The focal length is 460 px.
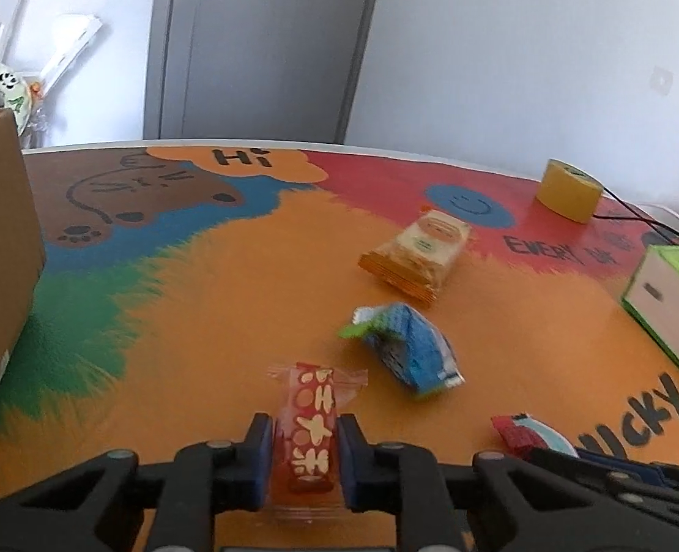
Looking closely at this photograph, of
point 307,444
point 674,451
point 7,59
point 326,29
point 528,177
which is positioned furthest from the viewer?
point 326,29

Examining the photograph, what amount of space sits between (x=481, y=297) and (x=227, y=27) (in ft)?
5.472

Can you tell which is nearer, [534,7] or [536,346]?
[536,346]

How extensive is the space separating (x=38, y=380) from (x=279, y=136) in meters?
1.866

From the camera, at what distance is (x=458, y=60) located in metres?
1.249

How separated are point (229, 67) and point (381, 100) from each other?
1.995 feet

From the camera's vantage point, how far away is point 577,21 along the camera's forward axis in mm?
834

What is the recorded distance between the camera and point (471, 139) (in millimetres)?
1237

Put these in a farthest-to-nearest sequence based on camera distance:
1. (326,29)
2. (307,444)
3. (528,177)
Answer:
(326,29)
(528,177)
(307,444)

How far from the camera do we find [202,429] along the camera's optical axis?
0.162 meters

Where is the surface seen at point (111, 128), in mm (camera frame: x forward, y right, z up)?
(1574, -883, 604)

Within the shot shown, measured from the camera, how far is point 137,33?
55.41 inches

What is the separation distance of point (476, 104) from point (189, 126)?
3.688 feet

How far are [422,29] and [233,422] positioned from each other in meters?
1.565

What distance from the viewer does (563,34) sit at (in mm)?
879

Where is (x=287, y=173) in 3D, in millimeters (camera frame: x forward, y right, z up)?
(392, -45, 90)

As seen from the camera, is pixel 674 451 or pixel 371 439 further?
pixel 674 451

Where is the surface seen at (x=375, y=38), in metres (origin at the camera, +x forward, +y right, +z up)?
(1.680, 0.159, 0.973)

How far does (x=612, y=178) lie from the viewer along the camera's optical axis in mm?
823

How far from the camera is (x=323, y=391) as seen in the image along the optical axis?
0.143 meters

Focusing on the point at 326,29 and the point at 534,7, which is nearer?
the point at 534,7

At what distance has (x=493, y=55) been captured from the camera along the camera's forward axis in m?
1.111

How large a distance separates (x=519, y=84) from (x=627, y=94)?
1.104ft
